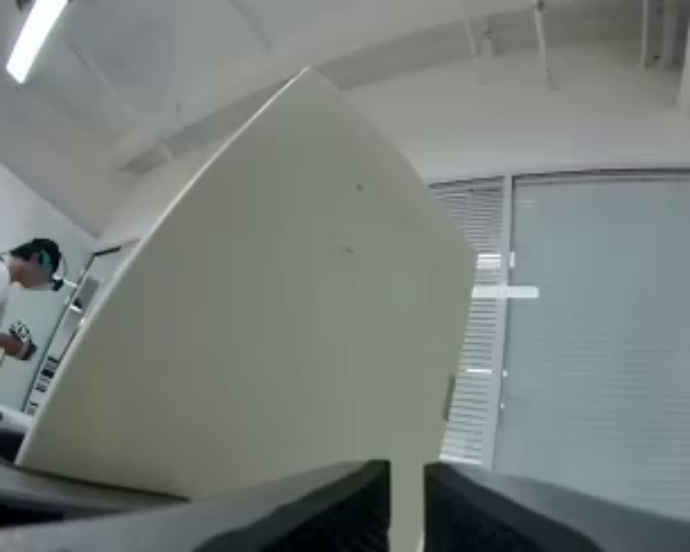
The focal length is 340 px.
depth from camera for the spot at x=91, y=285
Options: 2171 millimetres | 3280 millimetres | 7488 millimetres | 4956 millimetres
3280 millimetres
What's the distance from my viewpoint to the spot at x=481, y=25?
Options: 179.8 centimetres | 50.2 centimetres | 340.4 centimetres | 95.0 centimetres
179.8 centimetres
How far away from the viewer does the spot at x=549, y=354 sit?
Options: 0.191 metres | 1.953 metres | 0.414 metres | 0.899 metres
0.899 metres
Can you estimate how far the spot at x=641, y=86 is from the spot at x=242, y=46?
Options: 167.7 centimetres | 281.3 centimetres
281.3 centimetres
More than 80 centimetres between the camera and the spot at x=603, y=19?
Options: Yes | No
Yes
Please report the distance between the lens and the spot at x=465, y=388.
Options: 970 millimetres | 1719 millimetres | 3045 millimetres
970 millimetres
